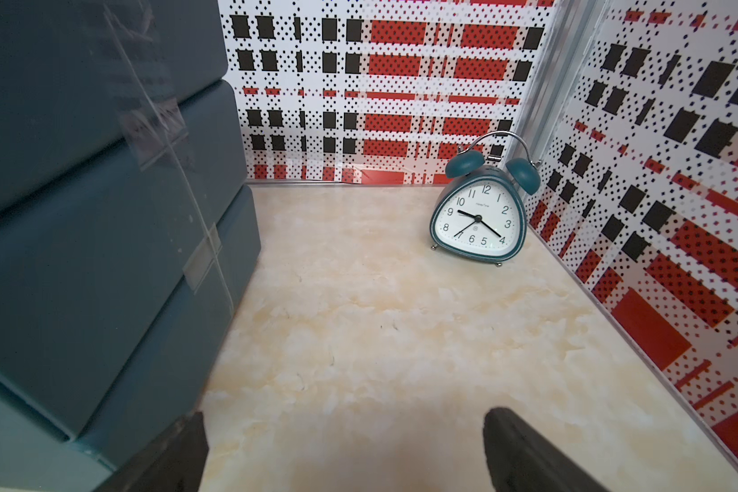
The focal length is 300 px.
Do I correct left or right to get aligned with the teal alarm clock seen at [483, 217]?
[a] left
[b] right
b
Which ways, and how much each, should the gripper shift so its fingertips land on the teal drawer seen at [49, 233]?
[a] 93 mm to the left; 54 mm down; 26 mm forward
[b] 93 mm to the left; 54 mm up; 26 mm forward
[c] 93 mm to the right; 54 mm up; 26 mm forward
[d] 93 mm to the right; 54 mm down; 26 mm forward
b
